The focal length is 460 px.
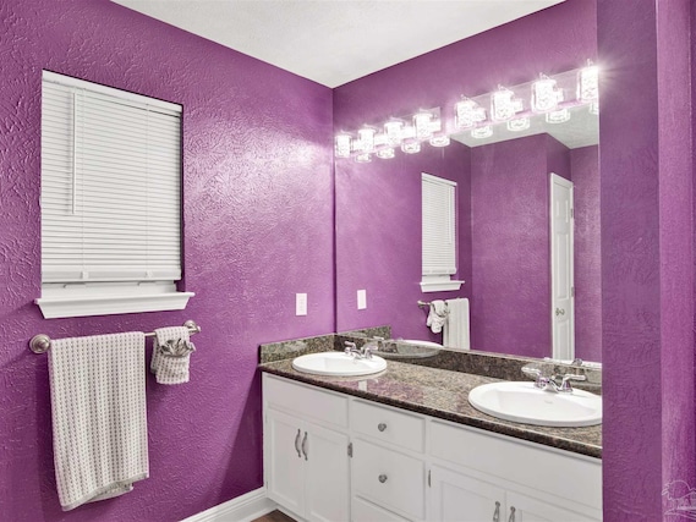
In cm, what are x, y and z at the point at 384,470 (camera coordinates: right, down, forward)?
(14, 83, 182)

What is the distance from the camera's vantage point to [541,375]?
188 centimetres

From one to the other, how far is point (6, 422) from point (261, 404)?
114 cm

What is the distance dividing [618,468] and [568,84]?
1535mm

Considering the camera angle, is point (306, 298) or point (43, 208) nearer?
point (43, 208)

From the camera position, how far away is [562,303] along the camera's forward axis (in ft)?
6.20

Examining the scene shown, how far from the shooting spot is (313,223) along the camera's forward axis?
107 inches

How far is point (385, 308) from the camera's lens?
261 centimetres

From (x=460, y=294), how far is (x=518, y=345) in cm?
36

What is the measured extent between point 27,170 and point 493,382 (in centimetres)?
204

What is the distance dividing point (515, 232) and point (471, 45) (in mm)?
946

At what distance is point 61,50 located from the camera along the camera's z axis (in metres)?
1.77

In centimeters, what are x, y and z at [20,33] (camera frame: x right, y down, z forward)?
(-121, -84, 166)

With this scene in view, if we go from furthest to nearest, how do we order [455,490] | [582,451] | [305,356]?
[305,356] > [455,490] > [582,451]

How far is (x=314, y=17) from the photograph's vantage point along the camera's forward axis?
80.7 inches

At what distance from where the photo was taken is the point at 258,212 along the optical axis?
2420 mm

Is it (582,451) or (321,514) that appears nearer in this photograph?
(582,451)

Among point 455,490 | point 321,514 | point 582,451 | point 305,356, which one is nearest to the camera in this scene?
point 582,451

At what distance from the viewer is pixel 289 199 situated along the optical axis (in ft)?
8.45

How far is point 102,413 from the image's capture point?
5.89ft

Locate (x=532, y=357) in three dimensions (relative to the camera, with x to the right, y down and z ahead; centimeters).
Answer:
(79, 42, 199)

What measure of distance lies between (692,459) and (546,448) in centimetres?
37
